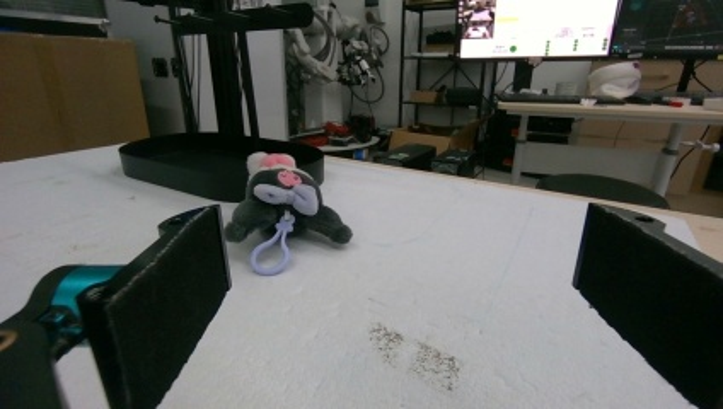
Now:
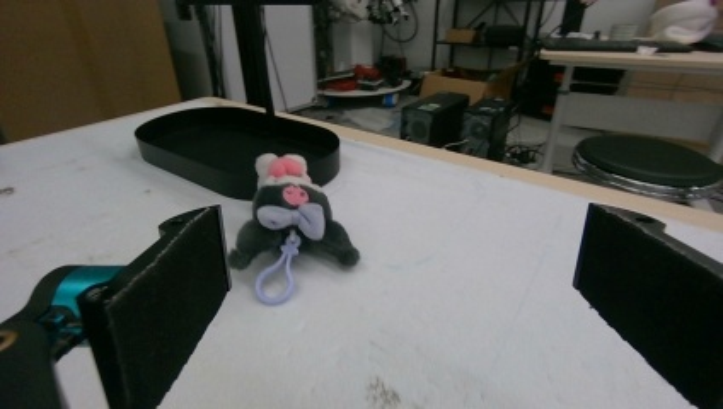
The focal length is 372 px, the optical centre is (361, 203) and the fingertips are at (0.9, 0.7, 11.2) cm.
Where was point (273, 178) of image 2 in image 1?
[266, 167]
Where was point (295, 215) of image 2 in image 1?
[290, 194]
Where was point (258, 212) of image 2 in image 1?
[254, 189]
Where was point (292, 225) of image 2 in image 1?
[286, 204]
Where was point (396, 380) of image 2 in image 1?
[397, 325]
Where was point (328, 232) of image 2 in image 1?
[320, 213]
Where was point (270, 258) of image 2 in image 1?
[265, 235]
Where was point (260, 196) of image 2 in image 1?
[255, 179]
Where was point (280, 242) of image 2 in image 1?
[275, 220]
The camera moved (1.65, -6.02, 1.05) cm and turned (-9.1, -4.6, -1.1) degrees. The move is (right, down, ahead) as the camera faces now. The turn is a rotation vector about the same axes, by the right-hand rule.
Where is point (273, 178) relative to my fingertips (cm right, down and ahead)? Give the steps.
Same point in image 1: (266, 167)
Lens distortion: small
Corrected for the turn = (266, 167) rotated by (9.1, 4.6, 1.1) degrees = (296, 105)
Parallax in y = 105 − 178 = -73 px
Pixels from centre = 105 − 203 = -98 px
Depth = (focal length × move down − pixels from centre × move ahead) ÷ parallax = (372 × (-6.02) − (-98) × 1.05) ÷ (-73) = (-2239.44 − (-102.9)) ÷ (-73) = -2136.54 ÷ (-73) = 29.3 cm
Right of the camera = (x − centre x) × depth ÷ focal length = (273 − 361) × 29.3 ÷ 372 = -6.9 cm
Down from the camera = (y − centre y) × depth ÷ focal length = (178 − 203) × 29.3 ÷ 372 = -2.0 cm
Offset = (right, down, depth) − fingertips = (-6.9, -2.0, 29.3) − (0.9, 0.7, 11.2) = (-7.8, -2.7, 18.1) cm
Is that point where the fingertips would close? no
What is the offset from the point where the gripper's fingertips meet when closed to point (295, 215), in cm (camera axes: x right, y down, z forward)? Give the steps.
Same point in image 1: (290, 194)
Lens distortion: small
Corrected for the turn = (290, 194) rotated by (9.1, 4.6, 1.1) degrees = (320, 134)
Parallax in y = 134 − 215 = -81 px
Pixels from centre = 134 − 203 = -69 px
Depth = (focal length × move down − pixels from centre × move ahead) ÷ parallax = (372 × (-6.02) − (-69) × 1.05) ÷ (-81) = (-2239.44 − (-72.45)) ÷ (-81) = -2166.99 ÷ (-81) = 26.8 cm
Right of the camera = (x − centre x) × depth ÷ focal length = (295 − 361) × 26.8 ÷ 372 = -4.8 cm
Down from the camera = (y − centre y) × depth ÷ focal length = (215 − 203) × 26.8 ÷ 372 = 0.9 cm
Offset = (right, down, depth) − fingertips = (-4.8, 0.9, 26.8) − (0.9, 0.7, 11.2) = (-5.7, 0.2, 15.6) cm
Is that point where the fingertips would close? no
